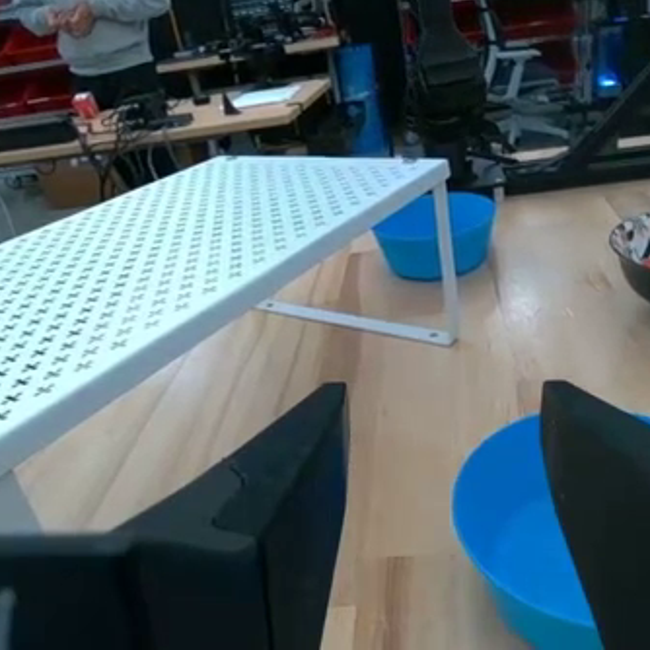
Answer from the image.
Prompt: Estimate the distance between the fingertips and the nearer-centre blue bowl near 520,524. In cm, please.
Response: 21.5 cm

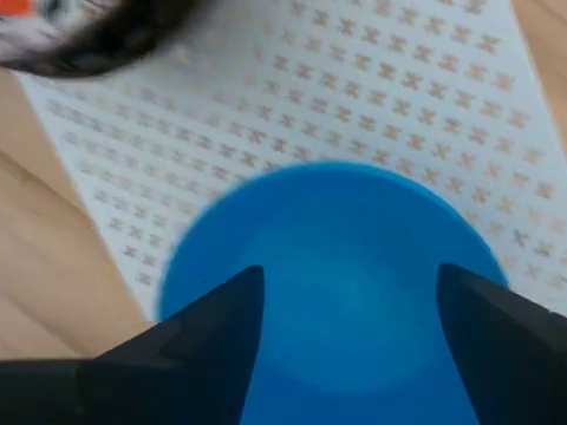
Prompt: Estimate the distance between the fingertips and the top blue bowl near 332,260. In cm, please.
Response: 4.9 cm

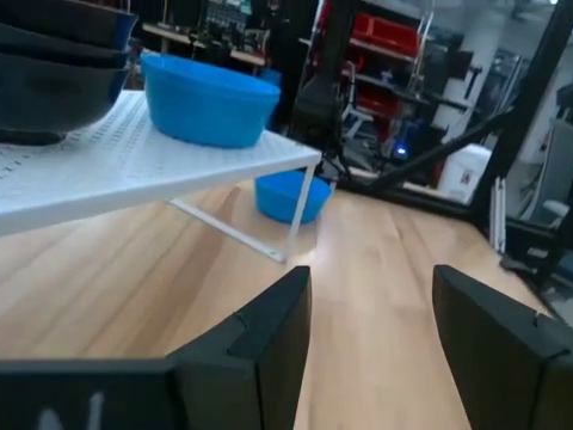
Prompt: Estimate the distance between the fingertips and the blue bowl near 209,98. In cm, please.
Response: 25.8 cm

